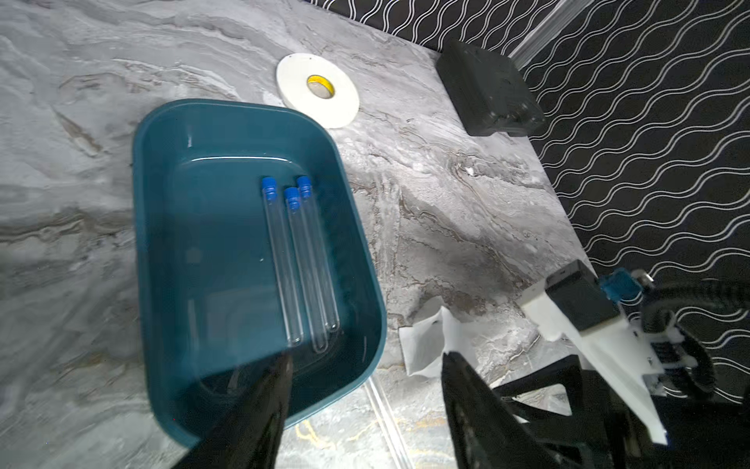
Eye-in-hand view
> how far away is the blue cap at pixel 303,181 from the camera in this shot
30.0 centimetres.
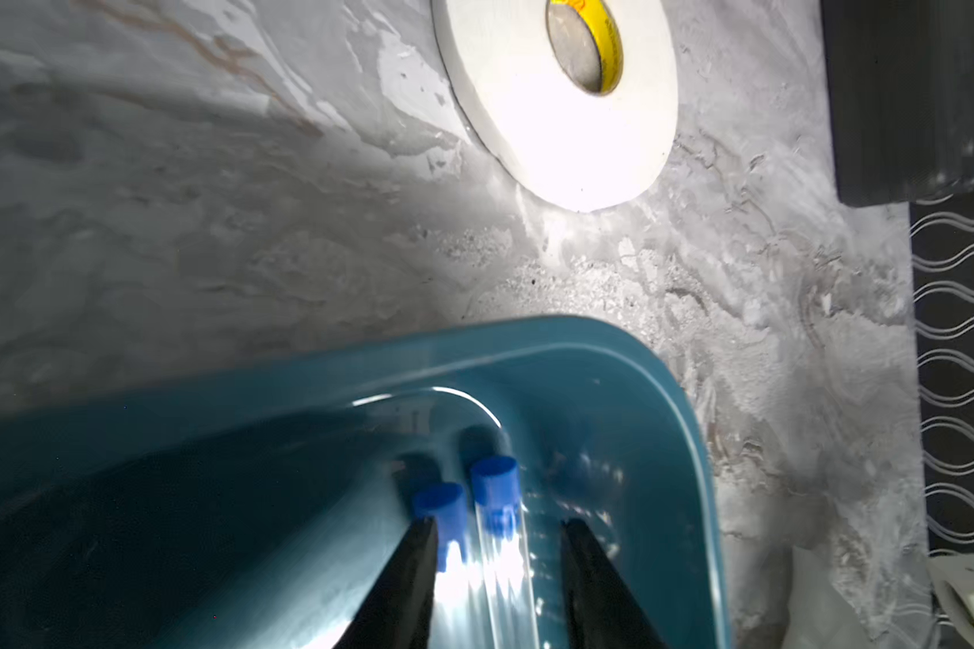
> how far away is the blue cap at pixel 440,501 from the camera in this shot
11.0 centimetres.
